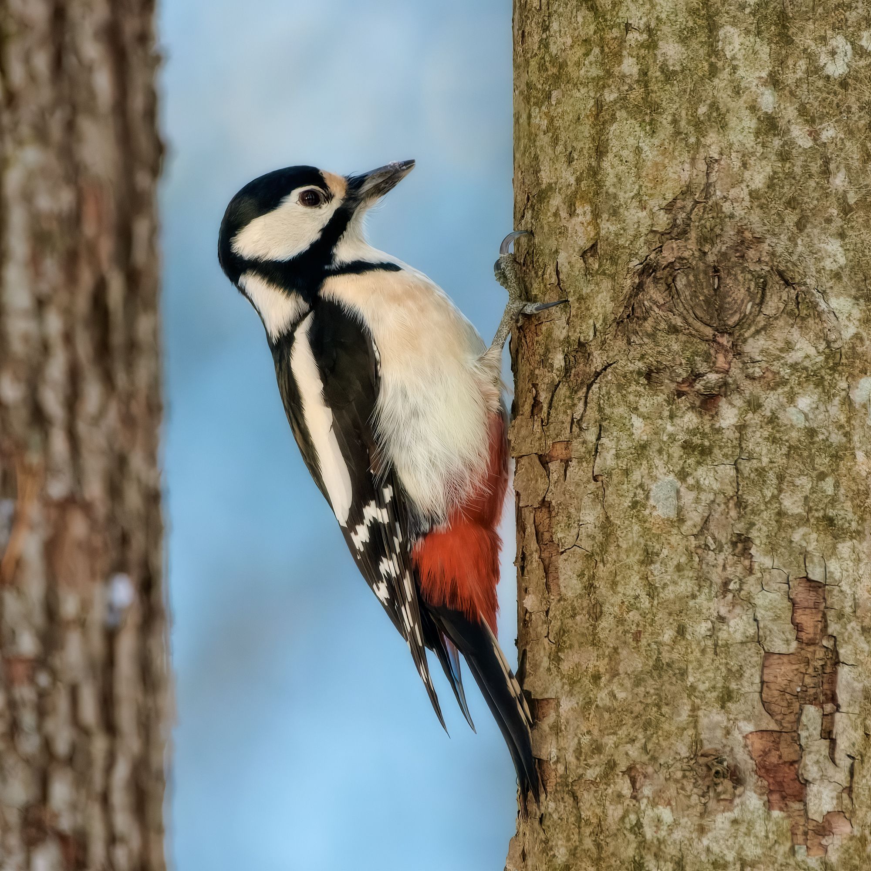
- What's the depth of the great spotted woodpecker in this frame?
- 45.5 cm
- What's the camera's distance to the spot at [865, 32]?
- 34.6 cm
- The spot at [313, 204] is how far from the camera?
- 49.1 cm
- how far apart the great spotted woodpecker at [387, 417] and the spot at [313, 204]
- 8.3 cm
